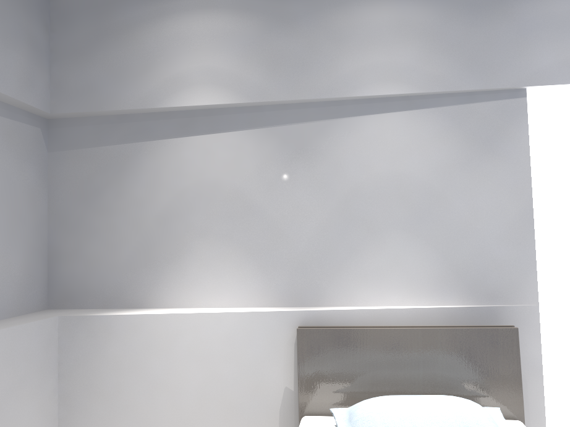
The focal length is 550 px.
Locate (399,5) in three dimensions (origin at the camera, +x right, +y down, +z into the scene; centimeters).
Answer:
(60, -109, 287)

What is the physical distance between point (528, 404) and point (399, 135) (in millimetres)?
1487

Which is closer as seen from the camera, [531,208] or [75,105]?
[531,208]

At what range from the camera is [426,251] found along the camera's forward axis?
2843 mm

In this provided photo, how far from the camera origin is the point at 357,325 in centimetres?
277

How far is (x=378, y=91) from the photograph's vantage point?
2.86 m

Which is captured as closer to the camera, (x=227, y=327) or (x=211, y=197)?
(x=227, y=327)

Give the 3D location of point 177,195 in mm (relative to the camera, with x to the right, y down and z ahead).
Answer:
(-600, -101, 3036)

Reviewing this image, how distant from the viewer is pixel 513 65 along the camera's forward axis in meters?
2.80

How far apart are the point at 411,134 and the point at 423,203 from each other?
1.21 ft

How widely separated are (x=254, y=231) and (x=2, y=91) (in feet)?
4.66

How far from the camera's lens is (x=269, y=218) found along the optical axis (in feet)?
9.71

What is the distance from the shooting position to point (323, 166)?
293cm

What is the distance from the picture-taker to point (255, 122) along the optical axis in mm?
2995

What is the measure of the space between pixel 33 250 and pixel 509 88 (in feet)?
8.75

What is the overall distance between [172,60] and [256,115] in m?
0.55

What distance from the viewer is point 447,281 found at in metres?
2.82

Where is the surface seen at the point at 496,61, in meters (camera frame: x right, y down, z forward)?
(1.08, -0.78, 2.81)

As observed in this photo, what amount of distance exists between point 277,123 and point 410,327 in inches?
49.9

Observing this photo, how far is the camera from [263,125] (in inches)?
118
